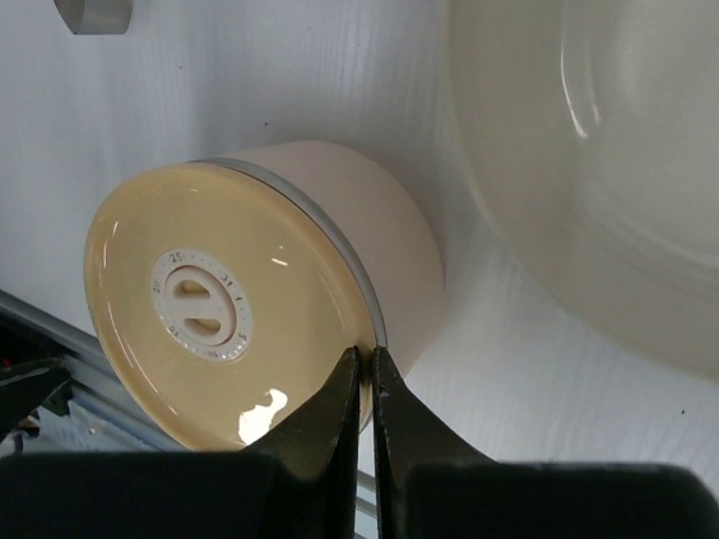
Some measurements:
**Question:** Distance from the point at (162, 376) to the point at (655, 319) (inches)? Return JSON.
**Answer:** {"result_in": 6.9}

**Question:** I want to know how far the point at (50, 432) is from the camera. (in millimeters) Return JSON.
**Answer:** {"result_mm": 457}

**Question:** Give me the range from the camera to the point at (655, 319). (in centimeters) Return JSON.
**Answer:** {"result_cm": 15.3}

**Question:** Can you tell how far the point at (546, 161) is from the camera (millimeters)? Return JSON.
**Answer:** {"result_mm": 162}

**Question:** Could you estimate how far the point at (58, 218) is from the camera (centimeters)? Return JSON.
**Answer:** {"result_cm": 33.0}

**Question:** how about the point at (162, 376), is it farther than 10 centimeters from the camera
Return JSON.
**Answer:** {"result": true}

